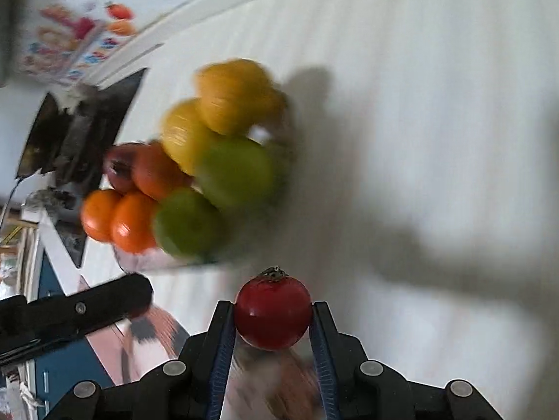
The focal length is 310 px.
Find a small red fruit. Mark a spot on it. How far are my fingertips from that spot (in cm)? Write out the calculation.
Where the fingertips would meet: at (273, 317), depth: about 12.9 cm
Small red fruit: at (272, 312), depth: about 11.0 cm
Ahead = object depth - fingertip depth = 11.0 - 12.9 = -1.9 cm
Right of the fingertips: about -0.1 cm
Down from the fingertips: about -0.7 cm
Total distance = sqrt(ahead^2 + right^2 + down^2) = sqrt((-1.9)^2 + (-0.1)^2 + (-0.7)^2) = 2.0 cm
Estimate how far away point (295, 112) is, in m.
0.248
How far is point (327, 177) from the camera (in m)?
0.217
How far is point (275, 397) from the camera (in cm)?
20.7
